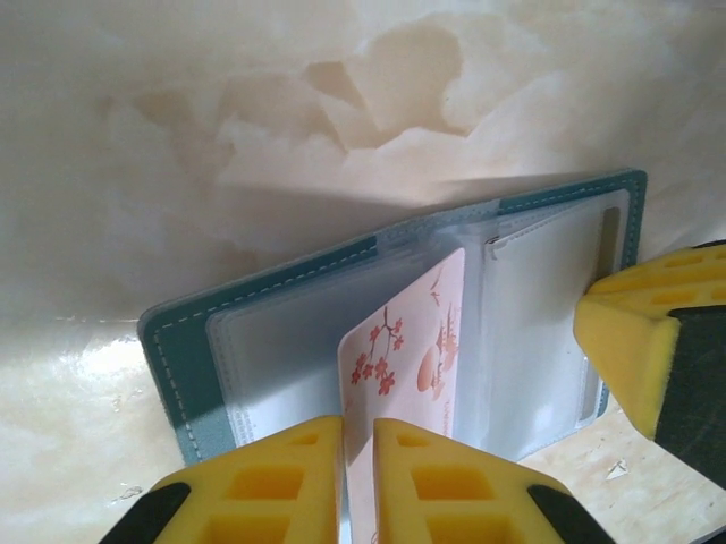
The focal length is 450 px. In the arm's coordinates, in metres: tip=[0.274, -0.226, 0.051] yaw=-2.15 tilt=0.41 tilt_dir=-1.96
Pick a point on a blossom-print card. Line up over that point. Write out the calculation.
Blossom-print card: at (408, 351)
Spot straight below the gripper: (311, 360)
Offset right in the image ≈ 0.019 m
Offset up in the image ≈ 0.009 m
Image right, in the arm's axes = (cos(yaw), sin(yaw)) = (cos(-2.15), sin(-2.15)) = (-0.547, -0.837)
Image up, in the arm's axes = (-sin(yaw), cos(yaw)) = (0.837, -0.547)
Move = offset right × image right + offset up × image up = 0.019 × (-0.547, -0.837) + 0.009 × (0.837, -0.547) = (-0.003, -0.021) m
New position = tip + move = (0.274, -0.226) + (-0.003, -0.021) = (0.271, -0.247) m
Distance to move = √((-0.003)² + (-0.021)²) = 0.021 m
Lined up already (within 0.02 m)? 0.021 ≥ 0.02, so no
